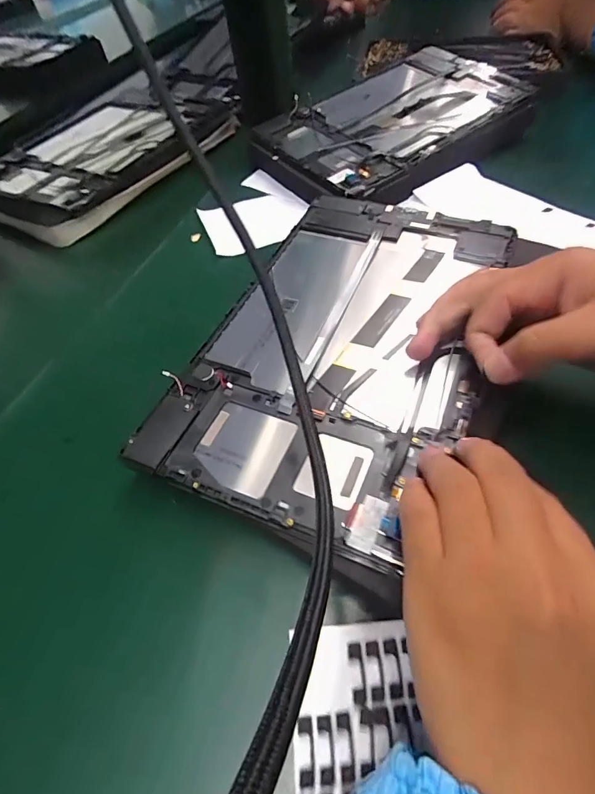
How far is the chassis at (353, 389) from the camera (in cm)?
24.5
